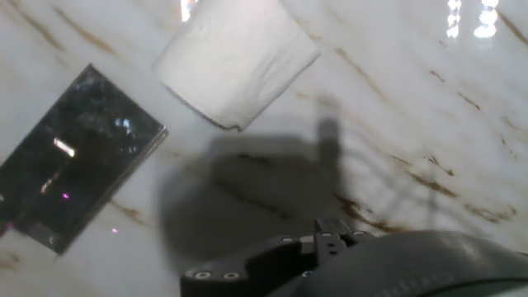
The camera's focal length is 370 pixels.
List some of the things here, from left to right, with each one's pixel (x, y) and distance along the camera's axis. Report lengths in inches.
1. black glossy box: [72, 162]; 15.4 in
2. white folded cloth: [231, 59]; 12.1 in

